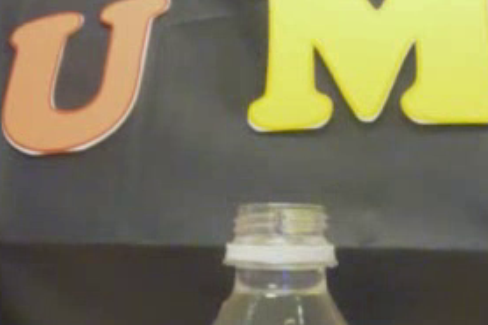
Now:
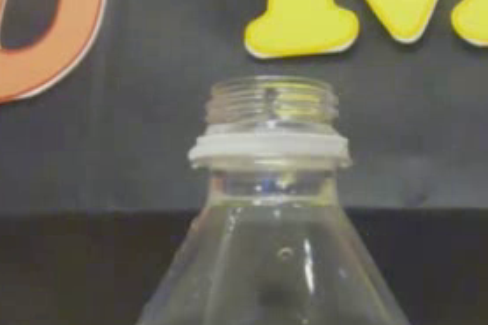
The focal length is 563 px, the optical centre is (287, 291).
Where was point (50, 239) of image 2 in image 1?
[91, 264]
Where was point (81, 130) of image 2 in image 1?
[121, 180]
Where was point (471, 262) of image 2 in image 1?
[408, 287]
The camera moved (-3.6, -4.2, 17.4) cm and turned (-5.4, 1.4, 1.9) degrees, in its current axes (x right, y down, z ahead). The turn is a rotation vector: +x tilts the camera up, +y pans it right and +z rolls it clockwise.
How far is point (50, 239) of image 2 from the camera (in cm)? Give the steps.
Same point in image 1: (91, 264)
Lens distortion: too large to triangulate
Estimated depth ≈ 62.4 cm
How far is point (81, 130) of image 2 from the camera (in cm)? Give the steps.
Same point in image 1: (121, 180)
Lens distortion: too large to triangulate
Estimated depth ≈ 59.2 cm
